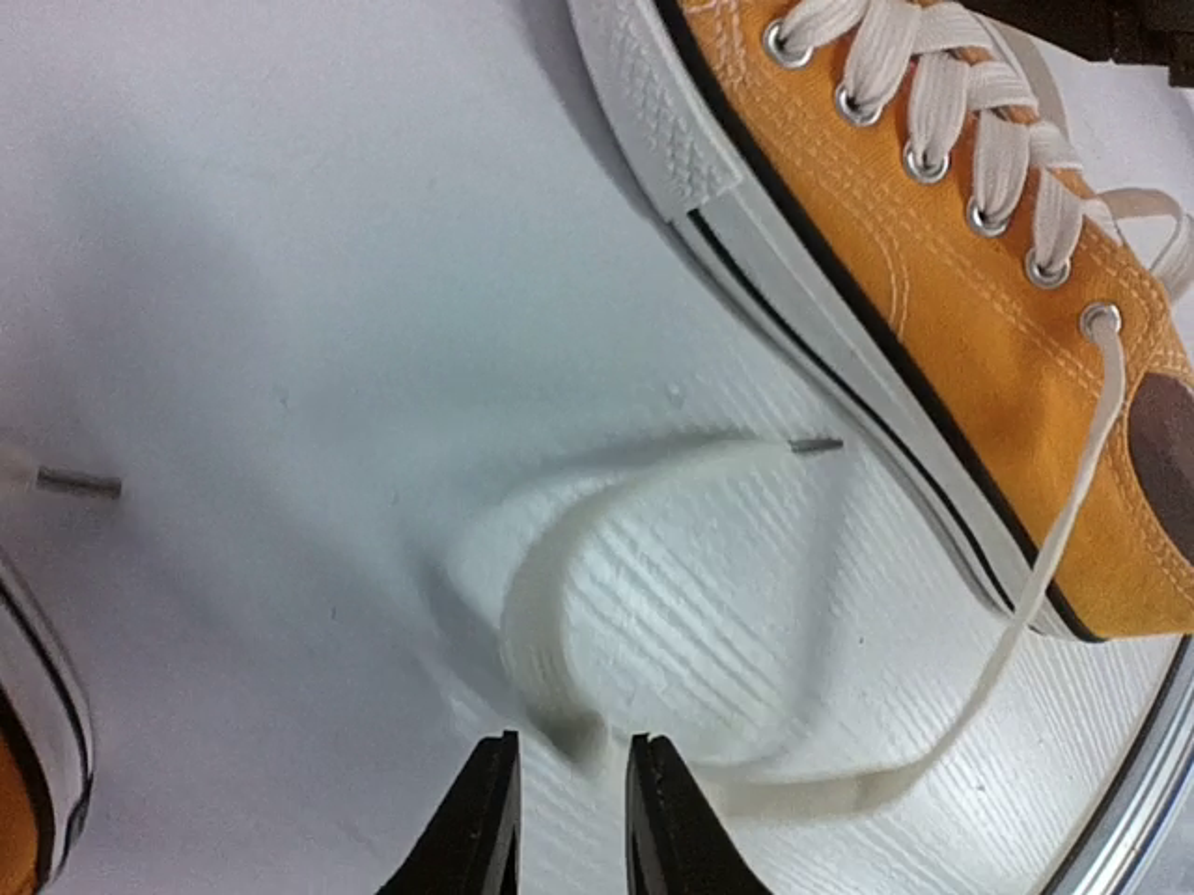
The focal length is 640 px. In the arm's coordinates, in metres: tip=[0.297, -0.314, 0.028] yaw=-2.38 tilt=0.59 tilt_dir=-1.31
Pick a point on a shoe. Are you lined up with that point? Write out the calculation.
Shoe: at (971, 317)
Where the gripper would land: (539, 701)
Offset right in the image ≈ 0.077 m
Offset up in the image ≈ 0.075 m
Image right, in the arm's axes = (cos(yaw), sin(yaw)) = (cos(-2.38), sin(-2.38)) = (-0.724, -0.690)
Image up, in the arm's axes = (-sin(yaw), cos(yaw)) = (0.690, -0.724)
Move = offset right · image right + offset up · image up = 0.077 · (-0.724, -0.690) + 0.075 · (0.690, -0.724) = (-0.004, -0.107) m
Goal = tip + move = (0.297, -0.314) + (-0.004, -0.107) = (0.293, -0.421) m
Length of the move = √((-0.004)² + (-0.107)²) = 0.107 m
Lined up (within 0.02 m)? 0.107 ≥ 0.02, so no
